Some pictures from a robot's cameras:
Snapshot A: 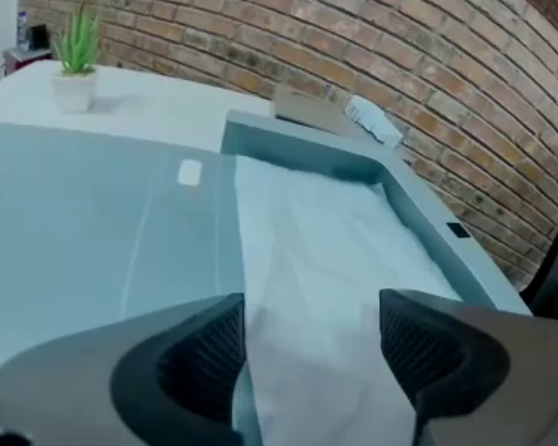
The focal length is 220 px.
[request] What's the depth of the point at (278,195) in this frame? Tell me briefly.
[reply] Approximately 0.219 m.
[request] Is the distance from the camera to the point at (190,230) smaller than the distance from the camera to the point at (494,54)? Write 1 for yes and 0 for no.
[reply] 1
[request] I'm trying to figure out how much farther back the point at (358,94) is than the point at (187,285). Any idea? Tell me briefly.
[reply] 0.346 m.
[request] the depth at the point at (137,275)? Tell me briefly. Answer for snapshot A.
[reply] 0.133 m or so.
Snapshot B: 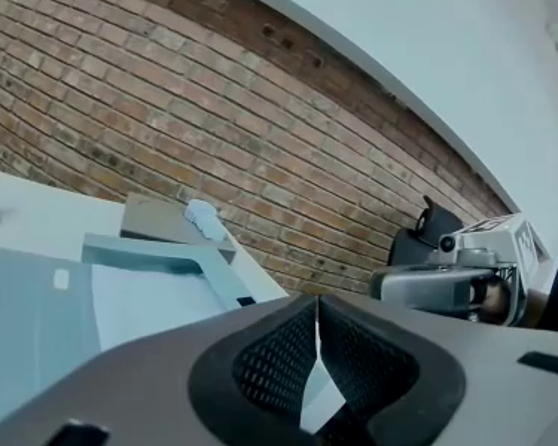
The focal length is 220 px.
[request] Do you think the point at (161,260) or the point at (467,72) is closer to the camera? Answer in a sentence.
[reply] The point at (161,260) is closer.
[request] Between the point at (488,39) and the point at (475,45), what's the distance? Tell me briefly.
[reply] Approximately 0.113 m.
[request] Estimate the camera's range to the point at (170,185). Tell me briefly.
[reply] Roughly 0.676 m.
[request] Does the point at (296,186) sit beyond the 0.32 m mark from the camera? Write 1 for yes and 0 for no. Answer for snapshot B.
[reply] 1
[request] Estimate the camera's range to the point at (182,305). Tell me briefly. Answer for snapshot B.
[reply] Looks like 0.352 m.
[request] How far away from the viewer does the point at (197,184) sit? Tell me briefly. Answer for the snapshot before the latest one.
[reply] Looks like 0.203 m.
